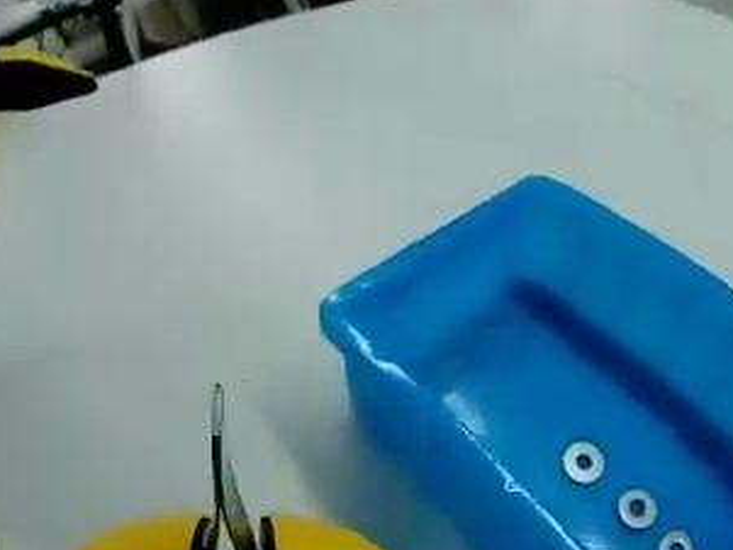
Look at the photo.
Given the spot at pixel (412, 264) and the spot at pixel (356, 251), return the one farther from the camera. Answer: the spot at pixel (356, 251)
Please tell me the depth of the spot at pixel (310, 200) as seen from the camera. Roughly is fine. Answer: about 310 mm
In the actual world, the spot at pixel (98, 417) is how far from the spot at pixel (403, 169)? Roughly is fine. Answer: about 234 mm
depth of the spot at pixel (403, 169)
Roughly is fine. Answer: about 331 mm
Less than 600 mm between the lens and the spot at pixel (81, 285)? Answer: yes
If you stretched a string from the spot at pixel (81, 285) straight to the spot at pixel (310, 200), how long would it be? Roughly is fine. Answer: about 146 mm
